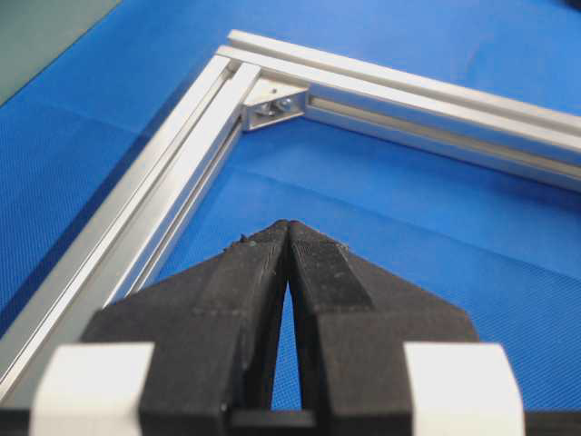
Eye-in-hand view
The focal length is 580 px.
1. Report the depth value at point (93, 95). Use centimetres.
about 35.2 centimetres
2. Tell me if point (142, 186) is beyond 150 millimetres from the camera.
yes
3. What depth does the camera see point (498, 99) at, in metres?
about 0.322 metres
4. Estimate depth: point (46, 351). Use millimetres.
about 217 millimetres
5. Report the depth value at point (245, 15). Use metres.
about 0.422 metres
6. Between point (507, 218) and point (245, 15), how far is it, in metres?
about 0.237 metres
